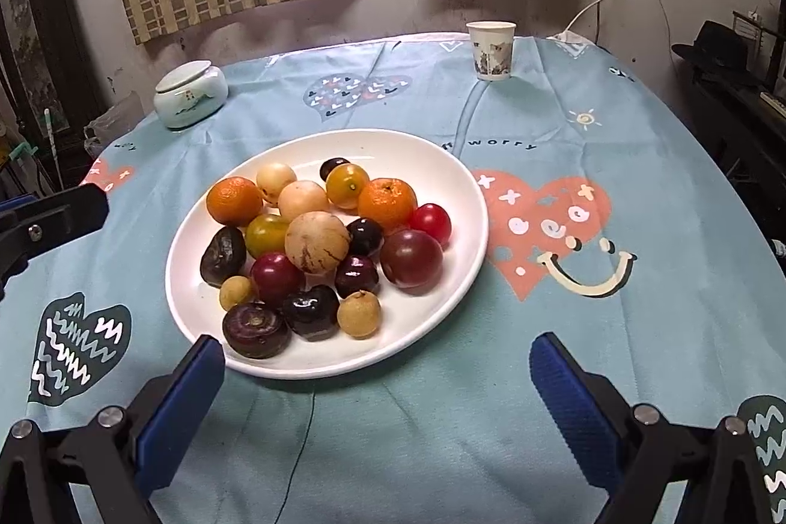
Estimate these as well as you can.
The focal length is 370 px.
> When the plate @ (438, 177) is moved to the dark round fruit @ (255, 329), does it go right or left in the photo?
left
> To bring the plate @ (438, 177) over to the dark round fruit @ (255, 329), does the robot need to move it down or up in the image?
down
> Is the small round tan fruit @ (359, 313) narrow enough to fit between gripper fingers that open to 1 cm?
no
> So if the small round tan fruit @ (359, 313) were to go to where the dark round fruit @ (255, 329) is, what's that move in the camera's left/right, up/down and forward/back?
6.5 cm to the left, then 1.2 cm down, then 0.4 cm back
